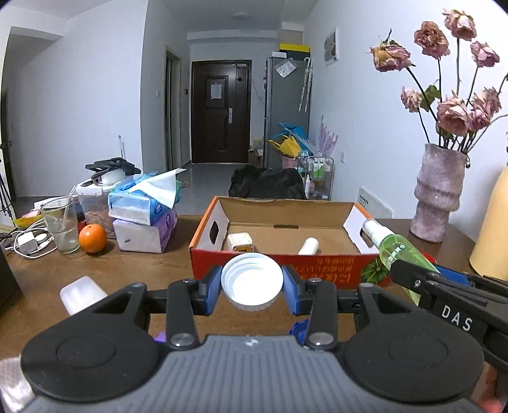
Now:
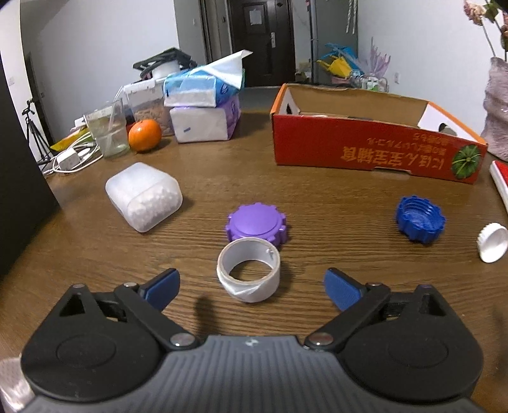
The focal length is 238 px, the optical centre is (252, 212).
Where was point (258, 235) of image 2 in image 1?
hidden
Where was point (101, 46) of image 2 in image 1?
[70, 104]
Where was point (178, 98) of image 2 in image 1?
[120, 212]
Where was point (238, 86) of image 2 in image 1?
[171, 204]
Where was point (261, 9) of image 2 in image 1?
[222, 83]
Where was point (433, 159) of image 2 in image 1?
[339, 276]
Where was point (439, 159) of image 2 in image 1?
[346, 274]
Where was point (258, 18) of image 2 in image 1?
[218, 92]
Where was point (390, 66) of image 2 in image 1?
[337, 145]
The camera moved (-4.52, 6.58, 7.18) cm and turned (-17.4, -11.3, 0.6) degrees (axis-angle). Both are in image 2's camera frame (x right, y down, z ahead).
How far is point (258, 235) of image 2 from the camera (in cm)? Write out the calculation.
Match in image 1: hidden, so can't triangulate
Depth ≈ 19.2 cm
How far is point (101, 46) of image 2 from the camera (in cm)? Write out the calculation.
Match in image 1: (70, 104)
Lens distortion: too large to triangulate
Depth ≈ 194.0 cm
